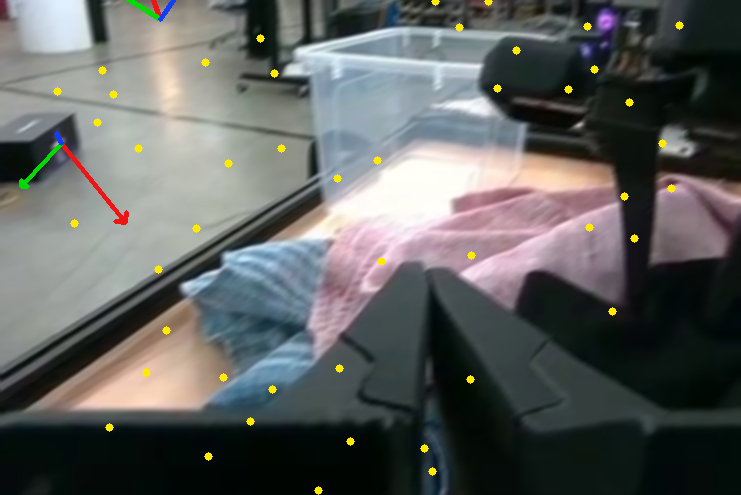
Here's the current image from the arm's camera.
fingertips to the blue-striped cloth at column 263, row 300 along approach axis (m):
0.21
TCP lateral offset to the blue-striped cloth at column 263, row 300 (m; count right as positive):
-0.08
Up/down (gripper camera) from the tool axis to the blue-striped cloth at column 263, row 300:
down
